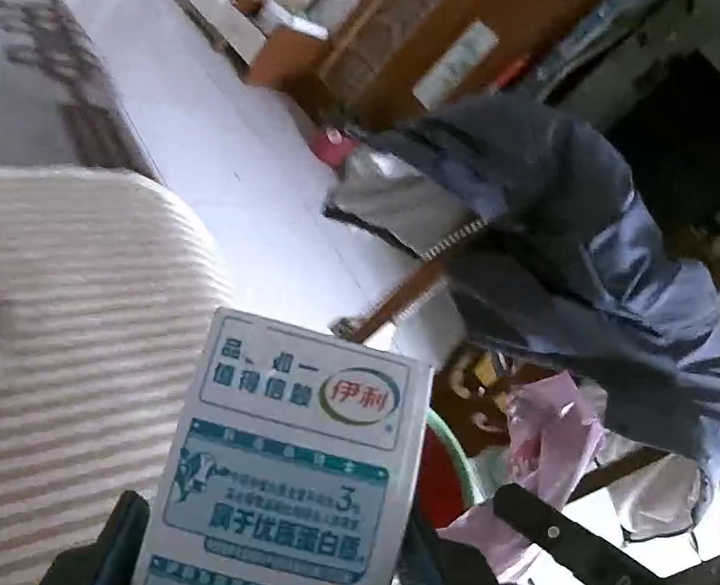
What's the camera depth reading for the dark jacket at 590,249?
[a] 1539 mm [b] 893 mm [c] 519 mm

c

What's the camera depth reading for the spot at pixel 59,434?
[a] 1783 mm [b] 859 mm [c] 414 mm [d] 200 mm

d

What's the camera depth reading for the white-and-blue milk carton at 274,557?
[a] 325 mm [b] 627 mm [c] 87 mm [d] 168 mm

c

